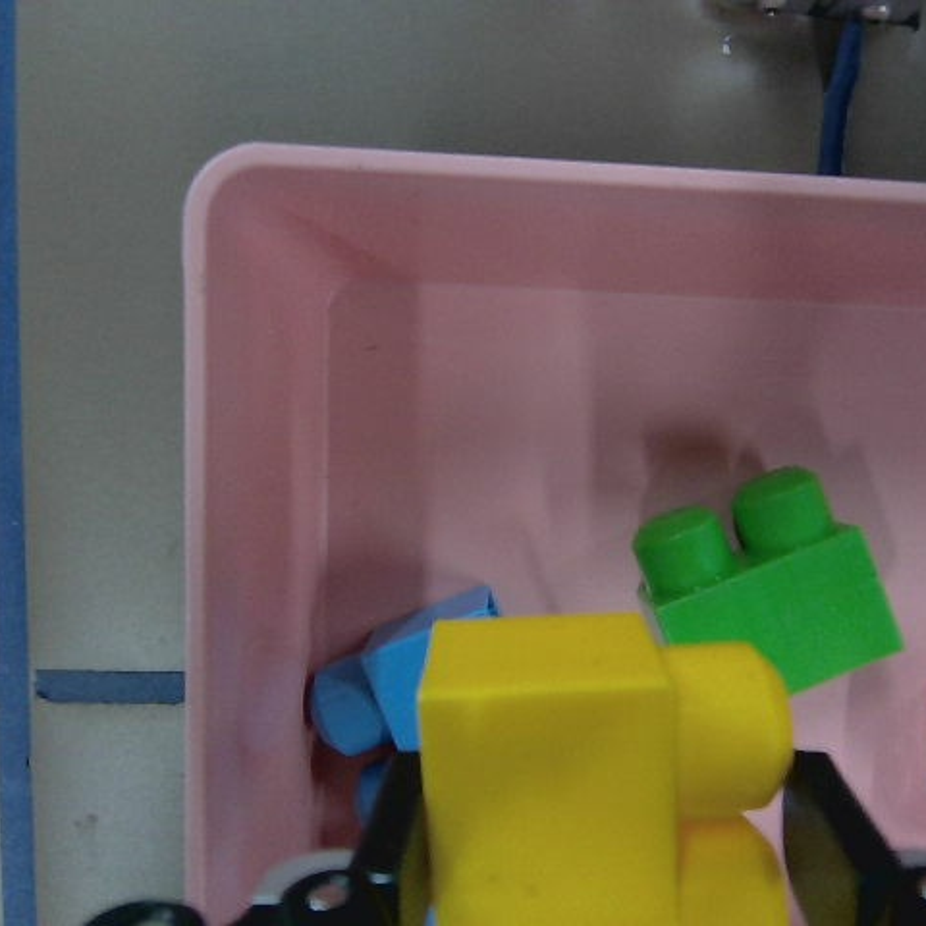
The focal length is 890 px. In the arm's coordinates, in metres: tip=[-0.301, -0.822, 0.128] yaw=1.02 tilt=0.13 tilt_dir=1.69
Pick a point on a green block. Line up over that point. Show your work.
Green block: pixel (801, 593)
Going straight down, the gripper lands at: (620, 787)
Error right in the image ≈ 0.068 m
Error up in the image ≈ 0.018 m
Image right, in the arm's axes = (cos(yaw), sin(yaw)) = (cos(1.02), sin(1.02)) = (0.523, 0.852)
Image up, in the arm's axes = (-sin(yaw), cos(yaw)) = (-0.852, 0.523)
Move = error right × image right + error up × image up = 0.068 × (0.523, 0.852) + 0.018 × (-0.852, 0.523) = (0.020, 0.067) m
New position = tip + move = (-0.301, -0.822) + (0.020, 0.067) = (-0.281, -0.755) m
Length of the move = √(0.020² + 0.067²) = 0.070 m
Already lined up (within 0.02 m)? 0.070 ≥ 0.02, so no
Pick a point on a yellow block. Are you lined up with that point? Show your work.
Yellow block: pixel (548, 712)
Going straight down, the gripper lands at: (620, 787)
Error right in the image ≈ -0.014 m
Error up in the image ≈ 0.019 m
Image right, in the arm's axes = (cos(yaw), sin(yaw)) = (cos(1.02), sin(1.02)) = (0.523, 0.852)
Image up, in the arm's axes = (-sin(yaw), cos(yaw)) = (-0.852, 0.523)
Move = error right × image right + error up × image up = -0.014 × (0.523, 0.852) + 0.019 × (-0.852, 0.523) = (-0.024, -0.002) m
New position = tip + move = (-0.301, -0.822) + (-0.024, -0.002) = (-0.325, -0.824) m
Length of the move = √((-0.024)² + (-0.002)²) = 0.024 m
Lined up (within 0.02 m)? 0.024 ≥ 0.02, so no
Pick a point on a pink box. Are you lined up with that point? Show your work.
Pink box: pixel (465, 365)
Going straight down, the gripper lands at: (620, 787)
Error right in the image ≈ -0.025 m
Error up in the image ≈ 0.085 m
Image right, in the arm's axes = (cos(yaw), sin(yaw)) = (cos(1.02), sin(1.02)) = (0.523, 0.852)
Image up, in the arm's axes = (-sin(yaw), cos(yaw)) = (-0.852, 0.523)
Move = error right × image right + error up × image up = -0.025 × (0.523, 0.852) + 0.085 × (-0.852, 0.523) = (-0.085, 0.023) m
New position = tip + move = (-0.301, -0.822) + (-0.085, 0.023) = (-0.386, -0.799) m
Length of the move = √((-0.085)² + 0.023²) = 0.088 m
Lined up (within 0.02 m)? 0.088 ≥ 0.02, so no
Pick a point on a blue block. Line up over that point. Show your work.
Blue block: pixel (346, 714)
Going straight down, the gripper lands at: (620, 787)
Error right in the image ≈ -0.060 m
Error up in the image ≈ -0.013 m, ignoring height (the point only appears above the landing spot because of the viewpoint)
Image right, in the arm's axes = (cos(yaw), sin(yaw)) = (cos(1.02), sin(1.02)) = (0.523, 0.852)
Image up, in the arm's axes = (-sin(yaw), cos(yaw)) = (-0.852, 0.523)
Move = error right × image right + error up × image up = -0.060 × (0.523, 0.852) + (-0.013) × (-0.852, 0.523) = (-0.020, -0.058) m
New position = tip + move = (-0.301, -0.822) + (-0.020, -0.058) = (-0.321, -0.880) m
Length of the move = √((-0.020)² + (-0.058)²) = 0.061 m
Already lined up (within 0.02 m)? 0.061 ≥ 0.02, so no
